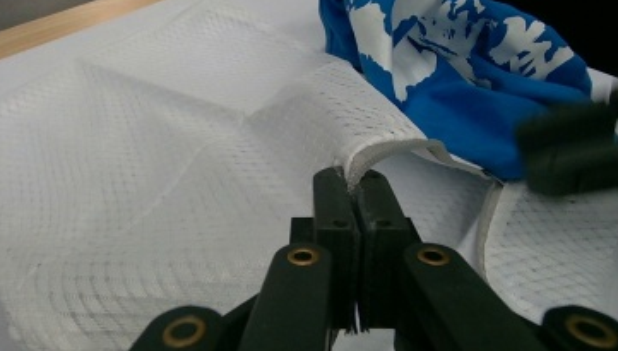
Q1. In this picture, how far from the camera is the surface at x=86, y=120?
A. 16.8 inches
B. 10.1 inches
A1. B

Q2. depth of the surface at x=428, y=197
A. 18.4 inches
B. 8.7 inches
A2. B

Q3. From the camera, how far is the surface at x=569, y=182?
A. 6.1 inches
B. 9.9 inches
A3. A

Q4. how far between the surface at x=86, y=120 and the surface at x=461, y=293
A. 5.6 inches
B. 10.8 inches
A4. B

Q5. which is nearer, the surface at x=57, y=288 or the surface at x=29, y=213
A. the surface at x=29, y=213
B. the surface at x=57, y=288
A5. B

